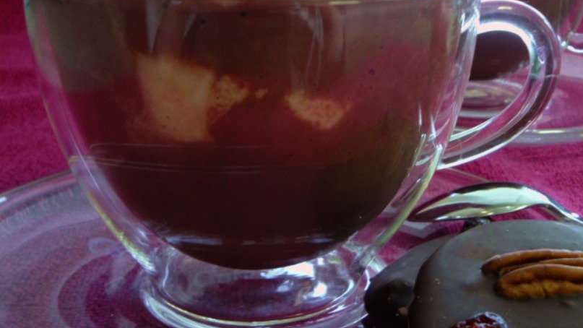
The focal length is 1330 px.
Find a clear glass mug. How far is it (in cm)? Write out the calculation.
Position in the image: (264, 127)
Opposite edges: (58, 134), (542, 105)
Span in the image = √((542 − 58)² + (134 − 105)²) = 485 px
Actual span ≈ 10.1 cm
Depth = focal length × actual span / span in the image = 1330 × 10.1 / 485 = 27.7 cm
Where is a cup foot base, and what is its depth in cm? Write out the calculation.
Position in the image: (269, 305)
Opposite edges: (148, 310), (363, 295)
Span in the image = √((363 − 148)² + (310 − 295)²) = 216 px
Actual span ≈ 4.8 cm
Depth = focal length × actual span / span in the image = 1330 × 4.8 / 216 = 29.6 cm
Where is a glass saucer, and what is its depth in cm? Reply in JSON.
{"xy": [568, 100], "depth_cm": 46.5}
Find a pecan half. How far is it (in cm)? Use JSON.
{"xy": [547, 273], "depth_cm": 27.3}
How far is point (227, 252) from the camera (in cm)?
29.4
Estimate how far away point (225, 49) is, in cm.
25.7
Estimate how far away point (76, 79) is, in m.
0.278
